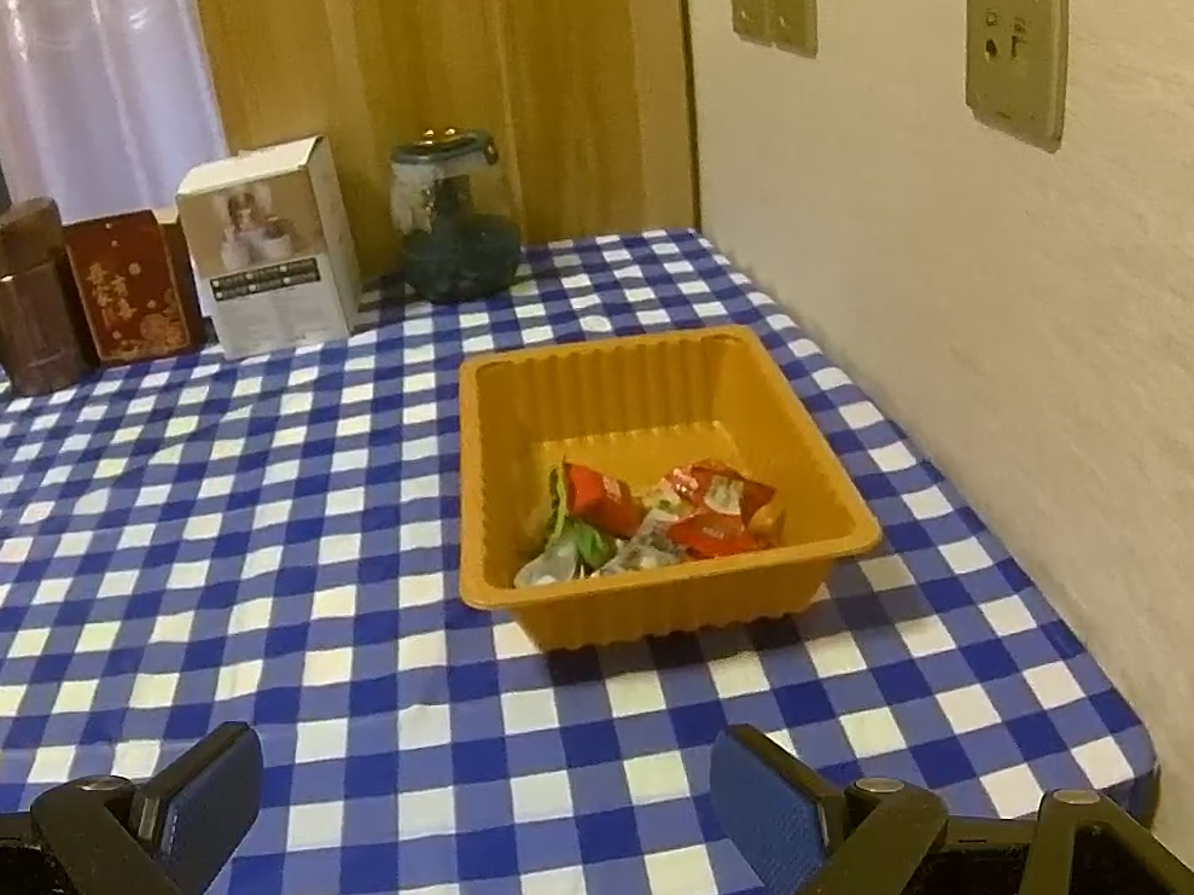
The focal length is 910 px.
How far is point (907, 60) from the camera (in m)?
0.48
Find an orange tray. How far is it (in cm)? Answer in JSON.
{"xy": [731, 611], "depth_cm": 46.6}
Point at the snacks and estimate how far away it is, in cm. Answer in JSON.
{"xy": [640, 515], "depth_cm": 55.5}
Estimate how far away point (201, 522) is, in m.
0.65
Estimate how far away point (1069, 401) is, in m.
0.41
